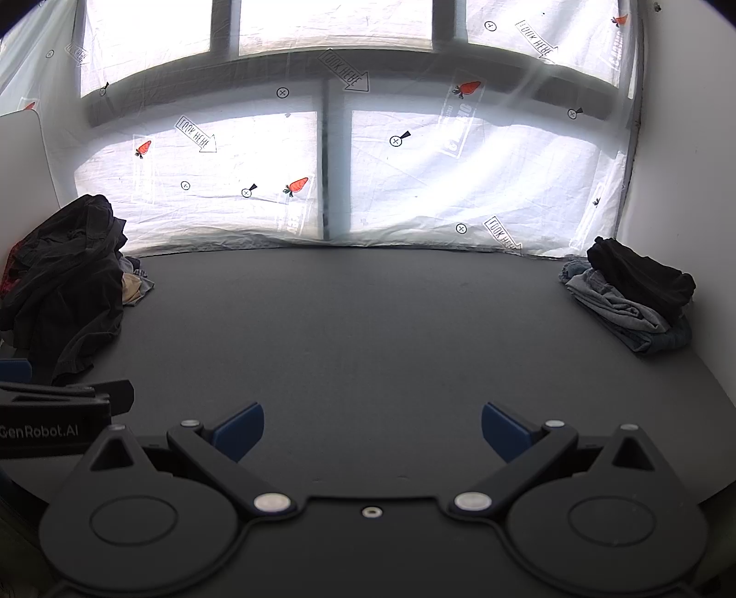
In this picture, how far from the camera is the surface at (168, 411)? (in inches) 16.8
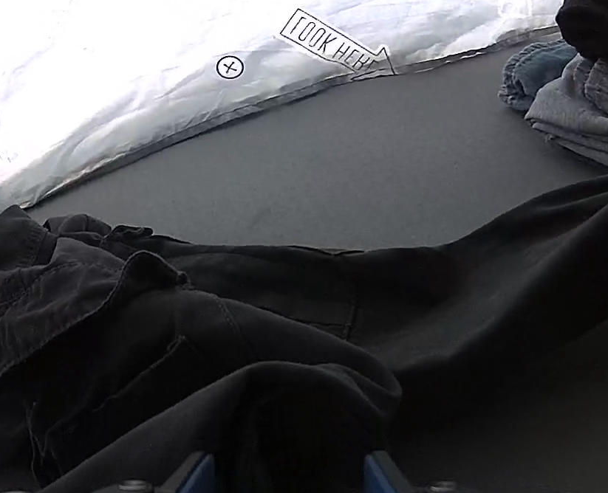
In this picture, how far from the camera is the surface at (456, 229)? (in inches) 15.8
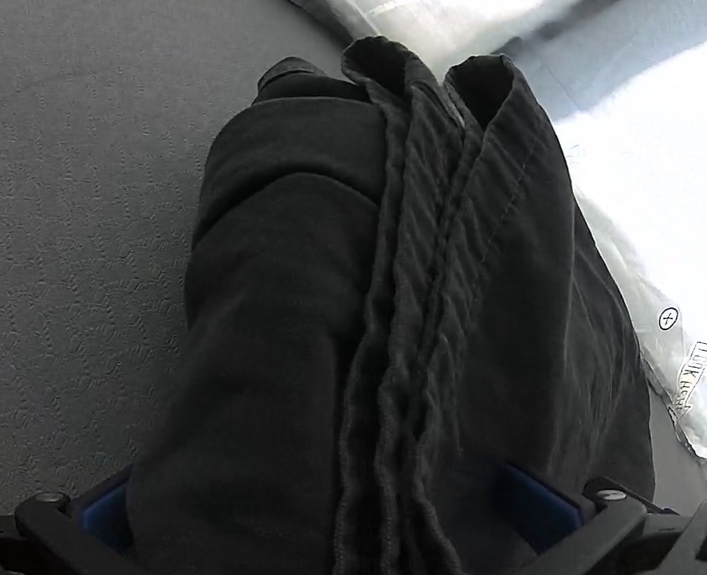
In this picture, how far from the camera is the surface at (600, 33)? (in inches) 11.9
